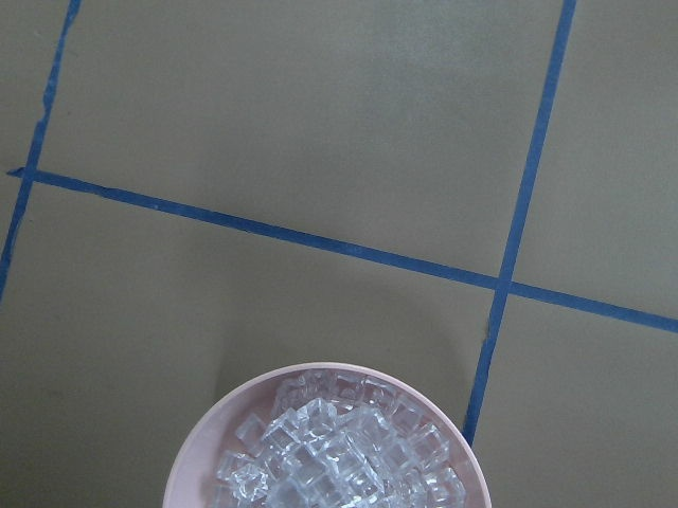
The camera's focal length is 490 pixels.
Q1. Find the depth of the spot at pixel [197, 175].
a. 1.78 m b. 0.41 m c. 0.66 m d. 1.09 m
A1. b

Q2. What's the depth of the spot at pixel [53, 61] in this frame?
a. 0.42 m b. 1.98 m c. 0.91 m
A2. a

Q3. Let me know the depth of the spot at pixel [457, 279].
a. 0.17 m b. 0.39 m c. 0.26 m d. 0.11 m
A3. b

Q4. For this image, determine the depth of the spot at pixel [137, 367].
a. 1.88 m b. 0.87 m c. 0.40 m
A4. c

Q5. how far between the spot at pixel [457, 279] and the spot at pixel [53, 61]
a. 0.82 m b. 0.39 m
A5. b

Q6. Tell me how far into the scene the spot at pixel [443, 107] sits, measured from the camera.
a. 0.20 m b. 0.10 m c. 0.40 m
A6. c

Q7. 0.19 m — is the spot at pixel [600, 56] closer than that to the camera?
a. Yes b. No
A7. b

